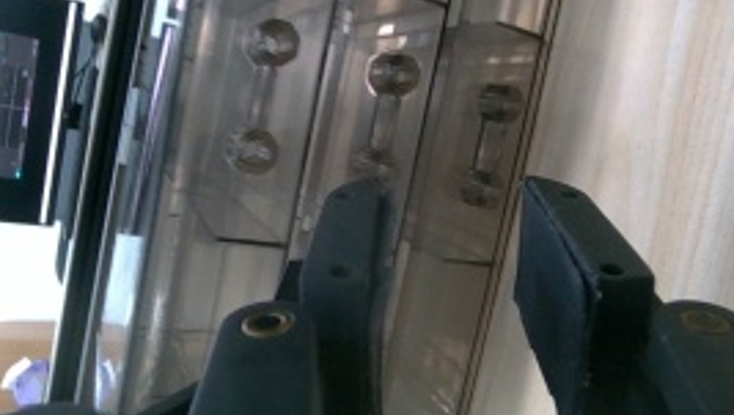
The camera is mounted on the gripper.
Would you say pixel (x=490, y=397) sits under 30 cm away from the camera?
yes

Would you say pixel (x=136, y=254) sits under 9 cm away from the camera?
no

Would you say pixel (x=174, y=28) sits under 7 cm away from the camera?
no

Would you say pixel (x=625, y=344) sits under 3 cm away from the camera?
no

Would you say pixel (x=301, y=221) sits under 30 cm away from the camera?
yes

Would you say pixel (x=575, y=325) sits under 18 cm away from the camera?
yes

